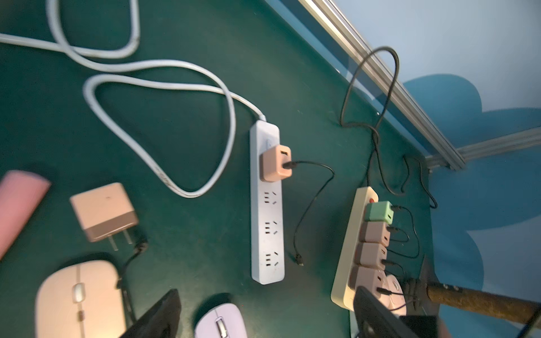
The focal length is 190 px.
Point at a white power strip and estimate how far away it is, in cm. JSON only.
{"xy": [266, 219], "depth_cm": 27.4}
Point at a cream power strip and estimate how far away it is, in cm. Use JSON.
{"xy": [348, 248], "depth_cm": 37.8}
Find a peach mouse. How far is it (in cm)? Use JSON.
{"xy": [78, 298], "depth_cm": 16.6}
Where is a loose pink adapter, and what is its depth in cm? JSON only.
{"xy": [104, 211], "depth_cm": 18.3}
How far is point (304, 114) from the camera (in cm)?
39.0
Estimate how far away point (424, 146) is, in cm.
67.2
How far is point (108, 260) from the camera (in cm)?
19.7
